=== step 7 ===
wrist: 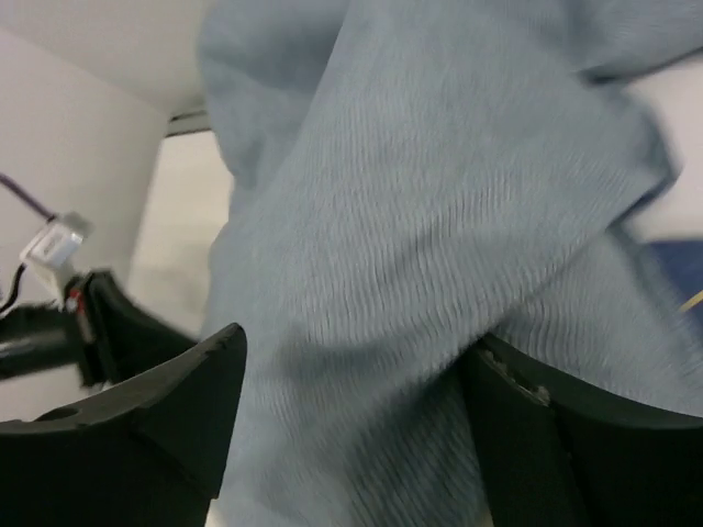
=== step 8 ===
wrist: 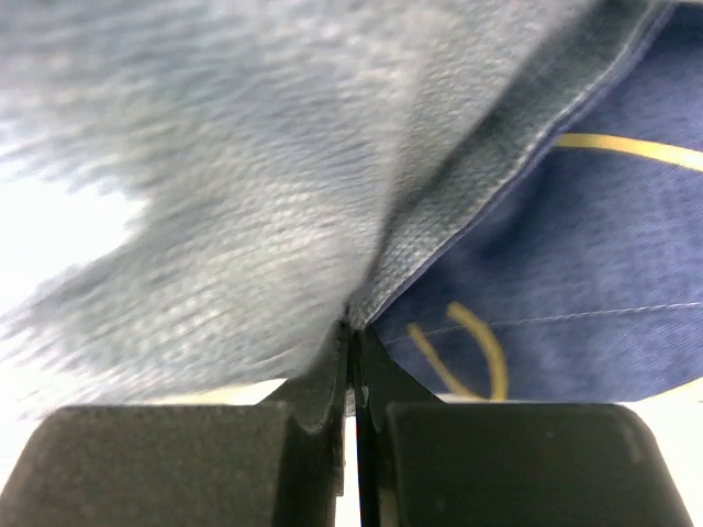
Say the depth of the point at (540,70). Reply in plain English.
The distance from the camera to the point at (540,70) is 12.9 cm.
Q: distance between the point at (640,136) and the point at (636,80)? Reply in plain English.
Measured in 3D, the distance from the point at (640,136) to the point at (636,80) is 1.7 cm.
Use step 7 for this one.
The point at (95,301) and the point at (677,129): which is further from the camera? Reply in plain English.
Comparing the point at (95,301) with the point at (677,129), the object at greater depth is the point at (95,301).
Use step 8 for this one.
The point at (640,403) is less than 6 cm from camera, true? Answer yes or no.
No
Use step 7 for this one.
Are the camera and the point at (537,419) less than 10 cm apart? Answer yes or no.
Yes
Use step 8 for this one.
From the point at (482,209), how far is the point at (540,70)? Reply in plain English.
From the point at (482,209) to the point at (540,70) it is 4.5 cm.
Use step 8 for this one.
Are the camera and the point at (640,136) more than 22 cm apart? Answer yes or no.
No
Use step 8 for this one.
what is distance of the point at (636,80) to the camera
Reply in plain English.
The range from the camera to the point at (636,80) is 12.5 cm.
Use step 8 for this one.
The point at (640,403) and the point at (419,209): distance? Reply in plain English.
The distance separating the point at (640,403) and the point at (419,209) is roughly 8.6 cm.
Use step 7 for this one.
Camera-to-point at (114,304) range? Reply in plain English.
The distance from the camera to the point at (114,304) comes out to 36.9 cm.
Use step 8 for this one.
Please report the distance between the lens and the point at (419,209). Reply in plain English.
From the lens, the point at (419,209) is about 13.9 cm away.
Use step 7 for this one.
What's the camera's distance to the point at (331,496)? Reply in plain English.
The range from the camera to the point at (331,496) is 12.8 cm.
